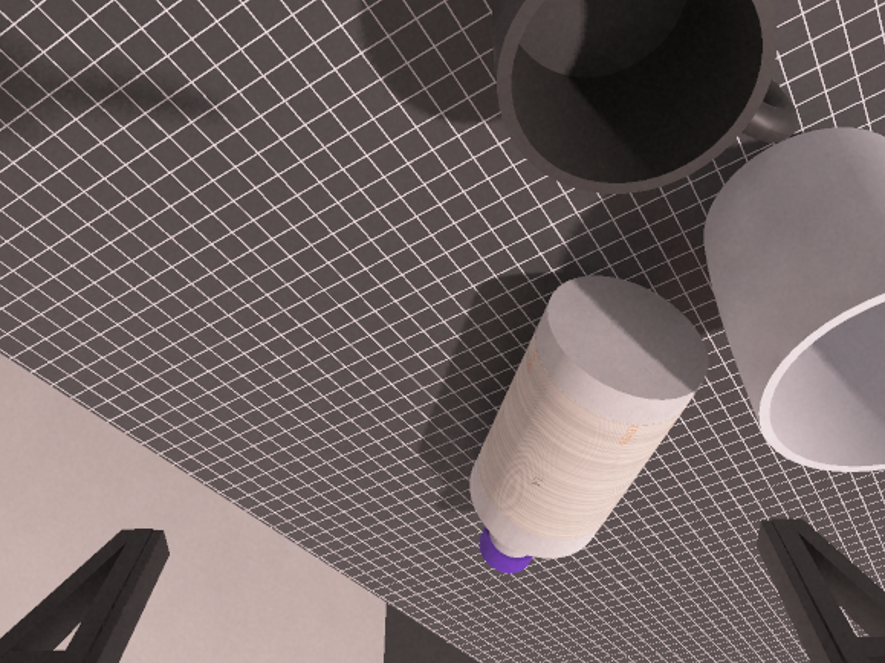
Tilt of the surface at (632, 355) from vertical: 0°
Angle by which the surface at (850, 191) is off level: 87°
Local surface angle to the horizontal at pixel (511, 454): 62°
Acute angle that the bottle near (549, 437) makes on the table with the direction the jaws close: 74°
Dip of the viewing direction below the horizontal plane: 45°
